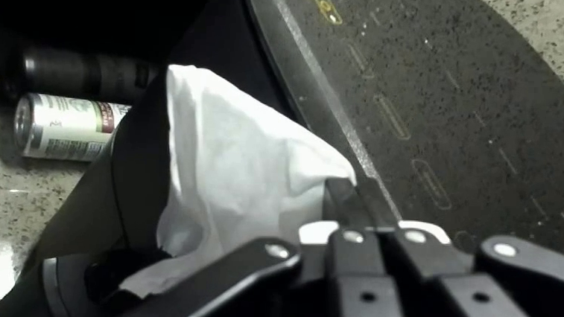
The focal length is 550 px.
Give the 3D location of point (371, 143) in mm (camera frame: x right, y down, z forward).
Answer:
(34, -5, 209)

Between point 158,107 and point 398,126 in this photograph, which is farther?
point 158,107

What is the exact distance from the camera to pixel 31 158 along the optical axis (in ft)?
1.49

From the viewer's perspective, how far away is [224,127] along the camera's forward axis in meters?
0.17

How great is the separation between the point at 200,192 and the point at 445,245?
79 mm

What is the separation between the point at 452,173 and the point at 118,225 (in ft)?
0.56

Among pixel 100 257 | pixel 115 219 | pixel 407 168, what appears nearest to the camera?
pixel 407 168

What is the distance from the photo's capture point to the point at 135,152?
28.8 centimetres

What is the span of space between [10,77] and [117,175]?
22.4cm

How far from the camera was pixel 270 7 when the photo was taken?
0.23 m

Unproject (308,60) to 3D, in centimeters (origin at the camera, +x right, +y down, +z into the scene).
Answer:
(1.1, -3.9, 22.1)

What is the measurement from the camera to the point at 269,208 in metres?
0.17

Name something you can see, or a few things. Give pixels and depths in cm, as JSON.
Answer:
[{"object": "white napkin", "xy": [246, 157], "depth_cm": 16.9}, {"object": "air fryer", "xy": [471, 82], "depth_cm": 29.4}]

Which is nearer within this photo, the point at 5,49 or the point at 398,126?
the point at 398,126

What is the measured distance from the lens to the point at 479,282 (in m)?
0.10

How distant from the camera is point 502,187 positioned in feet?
0.80

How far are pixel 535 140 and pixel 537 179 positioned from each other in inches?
1.40

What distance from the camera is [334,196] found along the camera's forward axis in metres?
0.15
